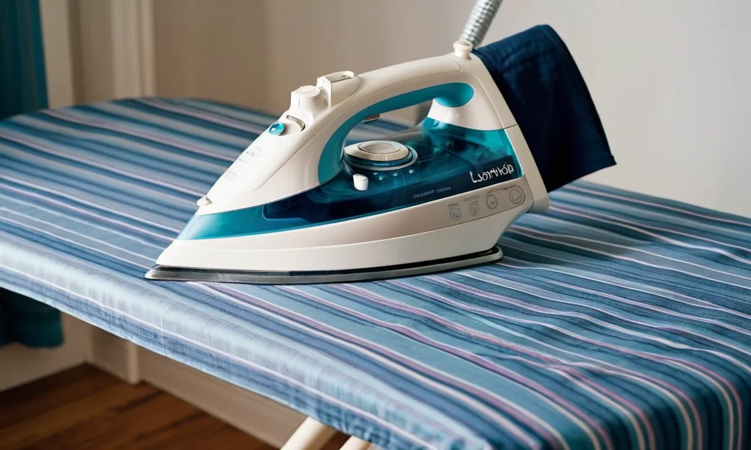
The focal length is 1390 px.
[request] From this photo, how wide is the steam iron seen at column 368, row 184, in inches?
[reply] 5.5 inches or so.
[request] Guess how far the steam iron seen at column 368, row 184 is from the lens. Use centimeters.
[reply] The steam iron seen at column 368, row 184 sits about 92.8 centimeters away.
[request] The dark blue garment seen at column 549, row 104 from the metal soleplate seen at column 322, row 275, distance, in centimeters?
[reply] It's about 21.9 centimeters.
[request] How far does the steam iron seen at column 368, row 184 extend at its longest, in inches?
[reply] 10.4 inches, roughly.
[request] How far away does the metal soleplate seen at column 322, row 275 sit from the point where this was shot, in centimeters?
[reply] 90.7 centimeters from the camera.
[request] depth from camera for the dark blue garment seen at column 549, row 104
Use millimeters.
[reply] Somewhere near 996 millimeters.
